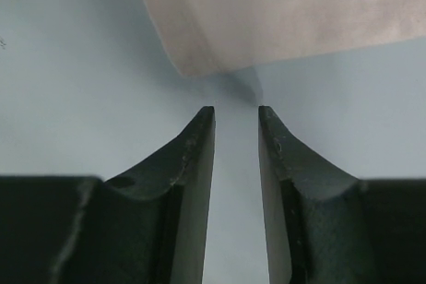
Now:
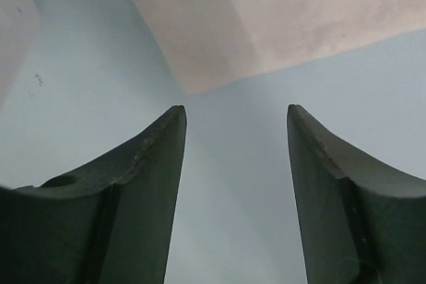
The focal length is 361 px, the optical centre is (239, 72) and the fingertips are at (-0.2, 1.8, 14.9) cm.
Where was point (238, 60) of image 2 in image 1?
[259, 37]
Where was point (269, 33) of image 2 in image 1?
[310, 0]
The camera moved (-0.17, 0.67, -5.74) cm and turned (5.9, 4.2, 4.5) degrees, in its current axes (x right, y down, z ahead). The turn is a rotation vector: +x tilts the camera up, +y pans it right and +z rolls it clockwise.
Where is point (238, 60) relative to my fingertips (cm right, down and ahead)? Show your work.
Same point in image 1: (259, 37)
Lens distortion: small
Without the rotation = (259, 37) rotated by (-5.9, -4.2, -4.5) degrees = (231, 74)
Shift in y = 74 − 60 = 14 px
Pixels from centre = 74 − 72 = 2 px
Depth = (focal length × move down − pixels from centre × move ahead) ÷ shift = (361 × 0.67 − 2 × (-5.74)) ÷ 14 = (241.87 − (-11.48)) ÷ 14 = 253.35 ÷ 14 = 18.1 cm
Right of the camera = (x − centre x) × depth ÷ focal length = (238 − 239) × 18.1 ÷ 361 = -0.1 cm
Down from the camera = (y − centre y) × depth ÷ focal length = (60 − 72) × 18.1 ÷ 361 = -0.6 cm
From the fingertips = (right, down, depth) − fingertips = (-0.1, -0.6, 18.1) − (-0.2, 1.8, 14.9) = (0.1, -2.4, 3.2) cm
Between the fingers? no
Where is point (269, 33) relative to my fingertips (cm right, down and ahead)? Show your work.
Same point in image 1: (310, 0)
Lens distortion: small
Without the rotation = (310, 0) rotated by (-5.9, -4.2, -4.5) degrees = (278, 34)
Shift in x = 278 − 269 = 9 px, too small to triangulate
Estimated depth ≈ 17.6 cm
Right of the camera = (x − centre x) × depth ÷ focal length = (269 − 239) × 17.6 ÷ 361 = 1.5 cm
Down from the camera = (y − centre y) × depth ÷ focal length = (33 − 72) × 17.6 ÷ 361 = -1.9 cm
From the fingertips = (right, down, depth) − fingertips = (1.5, -1.9, 17.6) − (-0.2, 1.8, 14.9) = (1.7, -3.7, 2.7) cm
Between the fingers? no
